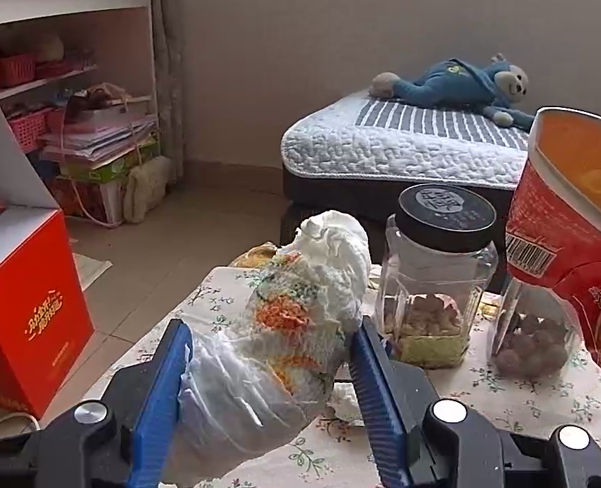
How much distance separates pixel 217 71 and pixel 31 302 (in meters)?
0.932

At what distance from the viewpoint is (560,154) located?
0.107 m

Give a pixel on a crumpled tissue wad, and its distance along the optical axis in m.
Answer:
(281, 340), 0.102 m

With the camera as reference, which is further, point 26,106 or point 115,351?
point 26,106

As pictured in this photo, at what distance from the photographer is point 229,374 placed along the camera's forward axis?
0.098 m

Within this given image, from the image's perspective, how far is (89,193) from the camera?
44.85 inches

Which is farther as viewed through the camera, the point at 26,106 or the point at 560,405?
the point at 26,106

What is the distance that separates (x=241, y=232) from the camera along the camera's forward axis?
46.05 inches

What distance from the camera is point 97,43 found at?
1.148 m

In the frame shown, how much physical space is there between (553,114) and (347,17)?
114.0 cm

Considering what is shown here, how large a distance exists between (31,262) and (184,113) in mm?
879

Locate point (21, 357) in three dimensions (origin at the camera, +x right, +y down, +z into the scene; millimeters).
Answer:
(-431, 183, 556)

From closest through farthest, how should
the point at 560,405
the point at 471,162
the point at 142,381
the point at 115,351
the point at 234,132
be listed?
the point at 142,381, the point at 560,405, the point at 471,162, the point at 115,351, the point at 234,132

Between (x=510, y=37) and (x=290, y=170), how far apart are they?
79.2 cm

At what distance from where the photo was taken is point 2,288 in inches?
20.07

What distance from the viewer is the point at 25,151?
100.8cm

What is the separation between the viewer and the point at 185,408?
0.095m

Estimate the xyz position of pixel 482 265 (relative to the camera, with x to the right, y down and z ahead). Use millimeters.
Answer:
(159, 19, 354)
